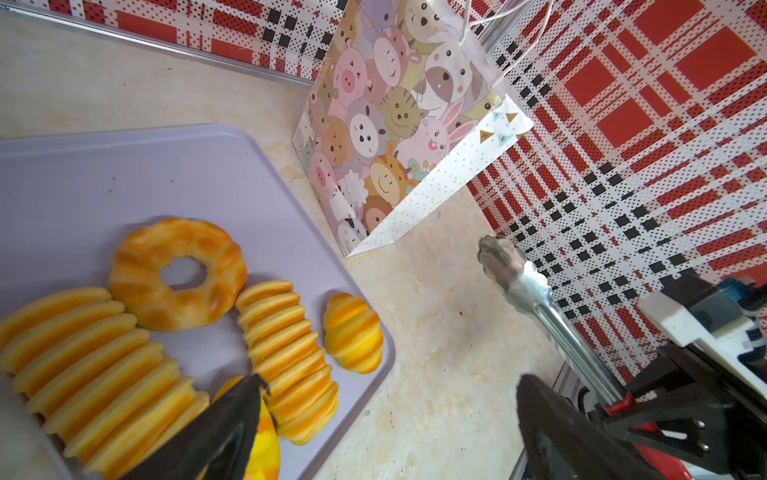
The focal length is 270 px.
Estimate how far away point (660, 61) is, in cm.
52.0
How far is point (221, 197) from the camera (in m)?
0.327
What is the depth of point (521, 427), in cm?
9.1
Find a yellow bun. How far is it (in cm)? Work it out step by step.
Position in the image: (169, 311)
Edges: (165, 219), (187, 329)
Span in the image = √((187 - 165)² + (329 - 219)²) = 112 px
True span ≈ 10.1 cm
Depth = focal length · true span / span in the image = 270 · 10.1 / 112 = 24.3 cm
